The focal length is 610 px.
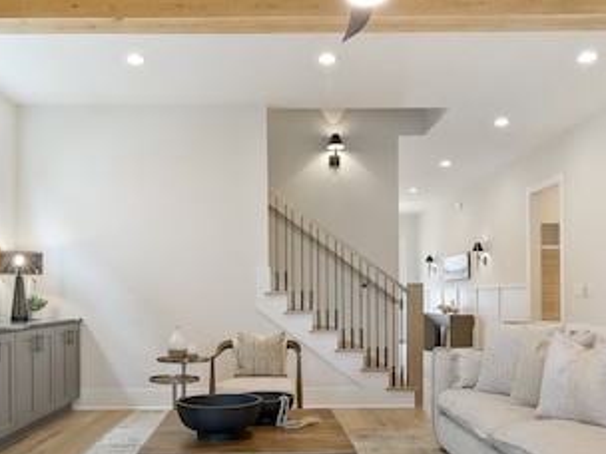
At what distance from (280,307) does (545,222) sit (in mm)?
5289

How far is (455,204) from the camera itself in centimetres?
1249

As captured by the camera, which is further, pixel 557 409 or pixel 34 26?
pixel 34 26

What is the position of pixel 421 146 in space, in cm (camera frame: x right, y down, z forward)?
(153, -103, 842)

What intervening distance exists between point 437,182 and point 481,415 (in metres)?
8.00

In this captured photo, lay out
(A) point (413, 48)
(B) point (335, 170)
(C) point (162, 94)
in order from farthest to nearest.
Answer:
(B) point (335, 170), (C) point (162, 94), (A) point (413, 48)

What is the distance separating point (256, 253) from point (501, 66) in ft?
9.01

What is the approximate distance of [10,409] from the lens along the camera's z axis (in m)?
4.40

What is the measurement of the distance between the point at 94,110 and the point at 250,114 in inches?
61.6

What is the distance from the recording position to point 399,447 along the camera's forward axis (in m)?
4.52

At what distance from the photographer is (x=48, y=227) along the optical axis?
604 cm

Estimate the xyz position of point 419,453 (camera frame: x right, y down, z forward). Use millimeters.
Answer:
(831, 1631, 4340)

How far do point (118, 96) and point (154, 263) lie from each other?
1643mm

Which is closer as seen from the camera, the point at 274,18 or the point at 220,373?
the point at 274,18

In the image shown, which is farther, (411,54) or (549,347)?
(411,54)

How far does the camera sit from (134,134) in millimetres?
6211

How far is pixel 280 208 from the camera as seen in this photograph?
694 cm

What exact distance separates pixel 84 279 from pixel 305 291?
2.40 m

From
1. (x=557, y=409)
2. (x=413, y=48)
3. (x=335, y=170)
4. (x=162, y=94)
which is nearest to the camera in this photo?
(x=557, y=409)

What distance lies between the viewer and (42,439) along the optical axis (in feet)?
15.4

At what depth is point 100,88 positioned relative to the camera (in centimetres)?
566

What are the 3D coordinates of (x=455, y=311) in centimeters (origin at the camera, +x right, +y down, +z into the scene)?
(287, 165, 1184)

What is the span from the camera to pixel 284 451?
2532 mm
